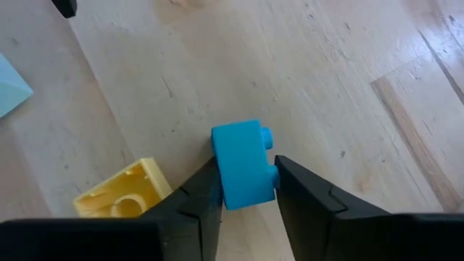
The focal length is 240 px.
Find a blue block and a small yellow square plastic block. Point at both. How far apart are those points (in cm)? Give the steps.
Blue block: at (241, 140), depth ≈ 9.1 cm
Small yellow square plastic block: at (125, 196), depth ≈ 9.6 cm
Offset in the image plane ≈ 5.2 cm
Depth offset = 9.6 − 9.1 = 0.5 cm
Total distance = √(offset in the image plane² + depth offset²) = √(5.2² + 0.5²) = 5.2 cm
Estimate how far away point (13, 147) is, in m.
0.115
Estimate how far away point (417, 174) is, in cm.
12.7
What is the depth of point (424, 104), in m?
0.132
